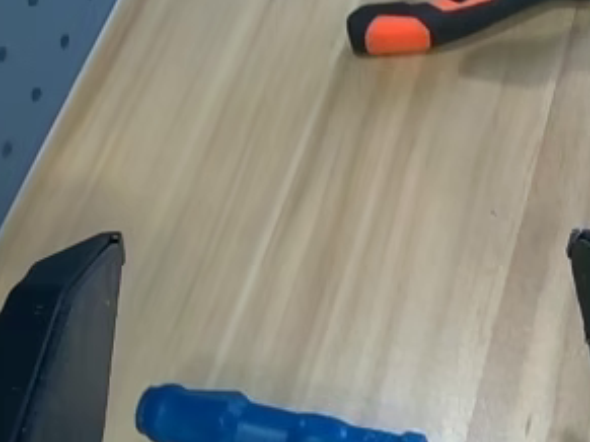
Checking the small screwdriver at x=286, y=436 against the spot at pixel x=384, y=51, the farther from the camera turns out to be the spot at pixel x=384, y=51.
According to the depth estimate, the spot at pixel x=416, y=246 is 26.9 centimeters from the camera.
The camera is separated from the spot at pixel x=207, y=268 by 28.3 centimeters.
